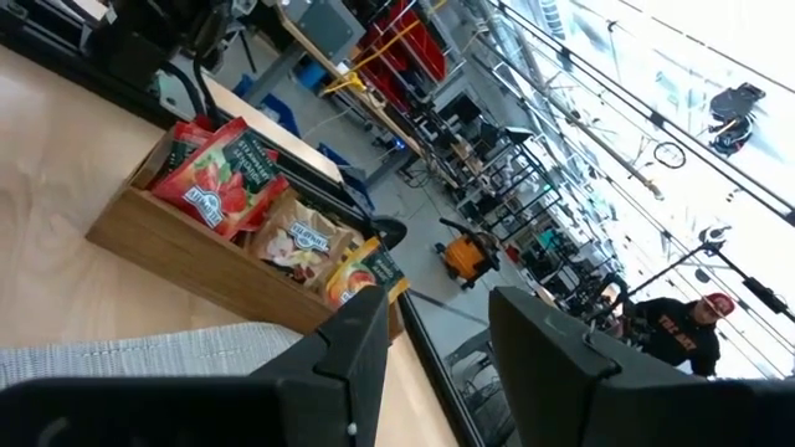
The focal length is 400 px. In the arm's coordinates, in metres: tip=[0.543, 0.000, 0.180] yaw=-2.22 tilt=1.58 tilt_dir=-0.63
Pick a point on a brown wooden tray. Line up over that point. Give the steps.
Brown wooden tray: pixel (214, 257)
Where the gripper would land: below the image
Error right in the image ~ -0.056 m
Error up in the image ~ 0.155 m
Image right, in the arm's axes = (cos(yaw), sin(yaw)) = (cos(-2.22), sin(-2.22)) = (-0.605, -0.797)
Image up, in the arm's axes = (-sin(yaw), cos(yaw)) = (0.797, -0.605)
Move = error right * image right + error up * image up = -0.056 * (-0.605, -0.797) + 0.155 * (0.797, -0.605) = (0.157, -0.049) m
Target = tip + move = (0.543, 0.000) + (0.157, -0.049) = (0.700, -0.049) m
Distance to move = sqrt(0.157**2 + (-0.049)**2) = 0.164 m
Lined up already (within 0.02 m)? 0.164 >= 0.02, so no
